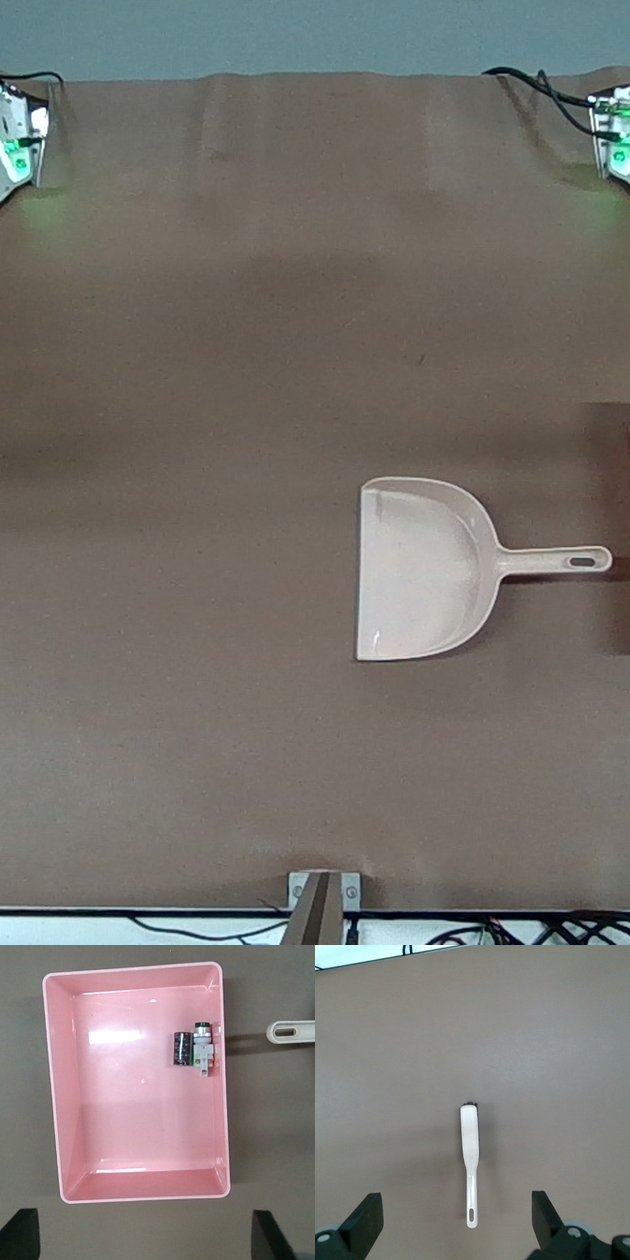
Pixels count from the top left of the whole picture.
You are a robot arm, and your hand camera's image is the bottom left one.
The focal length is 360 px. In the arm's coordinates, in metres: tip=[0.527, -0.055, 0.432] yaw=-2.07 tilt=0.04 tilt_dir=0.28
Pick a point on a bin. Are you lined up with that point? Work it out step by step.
Bin: pixel (137, 1108)
Spot straight below the gripper: (169, 1115)
Error right in the picture ≈ -0.052 m
Error up in the picture ≈ 0.012 m
Picture right, in the arm's axes = (cos(yaw), sin(yaw)) = (cos(-2.07), sin(-2.07)) = (-0.479, -0.878)
Picture up, in the arm's axes = (-sin(yaw), cos(yaw)) = (0.878, -0.479)
Move = error right * picture right + error up * picture up = -0.052 * (-0.479, -0.878) + 0.012 * (0.878, -0.479) = (0.035, 0.040) m
Goal = tip + move = (0.527, -0.055) + (0.035, 0.040) = (0.562, -0.015) m
Distance to move = sqrt(0.035^2 + 0.040^2) = 0.053 m
Lined up (within 0.02 m)? 0.053 >= 0.02, so no
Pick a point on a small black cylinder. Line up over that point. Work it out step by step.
Small black cylinder: pixel (183, 1049)
Spot straight below the gripper: (169, 1115)
Error right in the picture ≈ 0.024 m
Error up in the picture ≈ 0.106 m
Picture right, in the arm's axes = (cos(yaw), sin(yaw)) = (cos(-2.07), sin(-2.07)) = (-0.479, -0.878)
Picture up, in the arm's axes = (-sin(yaw), cos(yaw)) = (0.878, -0.479)
Move = error right * picture right + error up * picture up = 0.024 * (-0.479, -0.878) + 0.106 * (0.878, -0.479) = (0.082, -0.072) m
Goal = tip + move = (0.527, -0.055) + (0.082, -0.072) = (0.609, -0.127) m
Distance to move = sqrt(0.082^2 + (-0.072)^2) = 0.109 m
Lined up before moving (within 0.02 m)? 0.109 >= 0.02, so no
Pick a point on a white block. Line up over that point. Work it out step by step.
White block: pixel (203, 1049)
Spot straight below the gripper: (169, 1115)
Error right in the picture ≈ 0.053 m
Error up in the picture ≈ 0.105 m
Picture right, in the arm's axes = (cos(yaw), sin(yaw)) = (cos(-2.07), sin(-2.07)) = (-0.479, -0.878)
Picture up, in the arm's axes = (-sin(yaw), cos(yaw)) = (0.878, -0.479)
Move = error right * picture right + error up * picture up = 0.053 * (-0.479, -0.878) + 0.105 * (0.878, -0.479) = (0.067, -0.097) m
Goal = tip + move = (0.527, -0.055) + (0.067, -0.097) = (0.594, -0.152) m
Distance to move = sqrt(0.067^2 + (-0.097)^2) = 0.118 m
Lined up before moving (within 0.02 m)? 0.118 >= 0.02, so no
